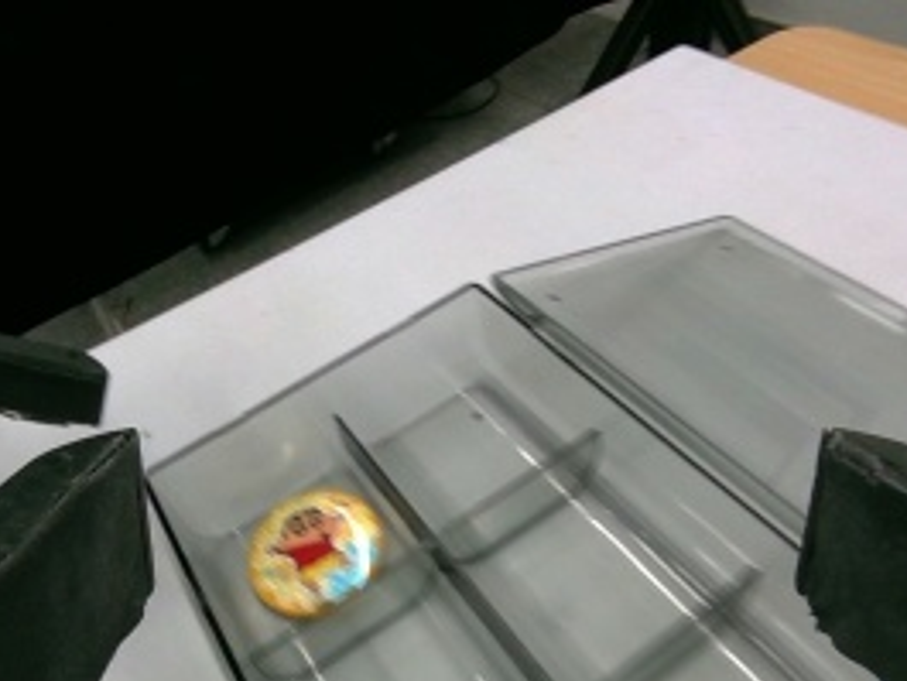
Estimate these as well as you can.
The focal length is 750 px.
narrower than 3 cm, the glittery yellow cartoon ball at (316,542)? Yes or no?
No

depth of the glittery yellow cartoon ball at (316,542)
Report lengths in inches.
About 9.2 in

